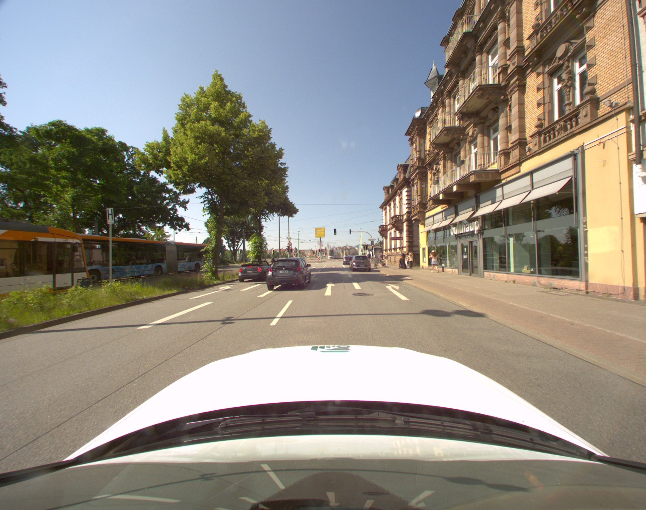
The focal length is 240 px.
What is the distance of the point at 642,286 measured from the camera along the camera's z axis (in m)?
6.73

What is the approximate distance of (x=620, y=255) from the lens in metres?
7.10

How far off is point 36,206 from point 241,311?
46.8 m

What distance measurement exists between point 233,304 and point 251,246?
1925cm

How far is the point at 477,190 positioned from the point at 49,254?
2203 centimetres

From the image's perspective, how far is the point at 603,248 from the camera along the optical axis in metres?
7.57

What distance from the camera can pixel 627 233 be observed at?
6942mm

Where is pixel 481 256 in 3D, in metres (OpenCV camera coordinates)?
(8.75, 0.15, 13.75)

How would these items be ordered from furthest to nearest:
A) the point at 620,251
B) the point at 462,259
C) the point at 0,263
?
1. the point at 462,259
2. the point at 0,263
3. the point at 620,251

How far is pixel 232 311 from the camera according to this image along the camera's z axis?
6.65 meters

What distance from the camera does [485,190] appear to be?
13.2 m

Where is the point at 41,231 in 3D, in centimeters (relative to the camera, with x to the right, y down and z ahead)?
(-1257, -94, 1064)

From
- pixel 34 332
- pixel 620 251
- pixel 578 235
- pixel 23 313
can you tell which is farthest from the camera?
pixel 578 235

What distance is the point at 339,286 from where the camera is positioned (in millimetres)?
11417

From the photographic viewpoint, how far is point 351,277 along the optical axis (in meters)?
16.8

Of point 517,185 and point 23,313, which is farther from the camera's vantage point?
point 517,185

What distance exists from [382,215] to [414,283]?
107 feet

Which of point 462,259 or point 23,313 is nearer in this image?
point 23,313

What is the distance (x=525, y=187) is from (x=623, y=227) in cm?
385

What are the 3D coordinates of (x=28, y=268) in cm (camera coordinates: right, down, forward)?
(-1261, 60, 1019)

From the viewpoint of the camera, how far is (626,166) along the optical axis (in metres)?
6.92

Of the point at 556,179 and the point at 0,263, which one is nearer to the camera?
the point at 556,179

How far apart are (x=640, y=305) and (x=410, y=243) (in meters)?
22.5
